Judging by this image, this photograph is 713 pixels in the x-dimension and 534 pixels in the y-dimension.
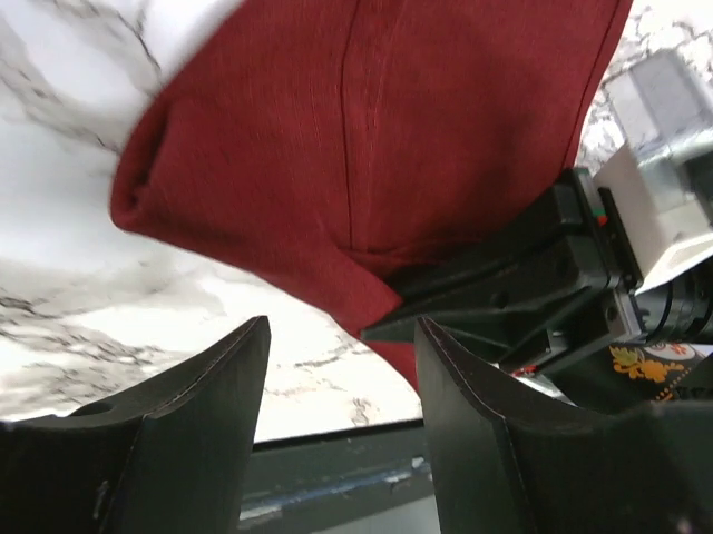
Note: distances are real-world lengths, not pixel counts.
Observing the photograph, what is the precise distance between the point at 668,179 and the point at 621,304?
5.3 cm

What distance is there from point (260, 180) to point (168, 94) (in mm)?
43

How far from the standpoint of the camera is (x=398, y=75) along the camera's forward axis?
190mm

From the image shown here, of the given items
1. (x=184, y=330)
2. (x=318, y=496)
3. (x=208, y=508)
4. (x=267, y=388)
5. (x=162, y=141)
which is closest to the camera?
(x=208, y=508)

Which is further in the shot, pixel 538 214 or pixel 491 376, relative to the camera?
pixel 538 214

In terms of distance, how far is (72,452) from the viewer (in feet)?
0.159

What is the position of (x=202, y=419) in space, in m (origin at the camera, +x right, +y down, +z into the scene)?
(-0.032, 0.030, 0.087)

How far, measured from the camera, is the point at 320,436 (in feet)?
1.058

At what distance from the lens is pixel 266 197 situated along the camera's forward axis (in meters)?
0.172

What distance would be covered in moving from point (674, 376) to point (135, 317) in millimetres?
379

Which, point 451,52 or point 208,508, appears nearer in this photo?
point 208,508

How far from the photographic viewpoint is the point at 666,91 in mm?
138

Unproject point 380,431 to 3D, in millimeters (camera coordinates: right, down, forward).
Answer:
(18, 133, 364)

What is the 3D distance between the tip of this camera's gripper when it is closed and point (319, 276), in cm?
4.4

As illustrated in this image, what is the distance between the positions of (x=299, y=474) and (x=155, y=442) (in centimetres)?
29.8

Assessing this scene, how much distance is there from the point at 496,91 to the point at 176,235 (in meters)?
0.170

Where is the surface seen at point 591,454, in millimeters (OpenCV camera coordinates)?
(24, 19, 44)

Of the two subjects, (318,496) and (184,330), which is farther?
(318,496)

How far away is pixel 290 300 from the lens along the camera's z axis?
23.3 centimetres

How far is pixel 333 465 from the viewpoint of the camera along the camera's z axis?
1.162ft

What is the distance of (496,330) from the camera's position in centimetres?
22.9

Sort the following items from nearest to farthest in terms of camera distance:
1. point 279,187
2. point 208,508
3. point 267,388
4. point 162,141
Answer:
point 208,508 → point 162,141 → point 279,187 → point 267,388

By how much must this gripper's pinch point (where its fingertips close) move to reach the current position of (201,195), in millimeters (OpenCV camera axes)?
(-52, -47, 10)

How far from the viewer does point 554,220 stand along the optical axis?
7.26 inches

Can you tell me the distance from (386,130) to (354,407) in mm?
207

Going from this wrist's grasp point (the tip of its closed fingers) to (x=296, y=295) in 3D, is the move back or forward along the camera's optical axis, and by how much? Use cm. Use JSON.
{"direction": "forward", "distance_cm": 5.5}

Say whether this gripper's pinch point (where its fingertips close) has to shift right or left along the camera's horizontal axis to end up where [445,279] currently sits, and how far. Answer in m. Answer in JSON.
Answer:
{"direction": "right", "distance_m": 0.050}
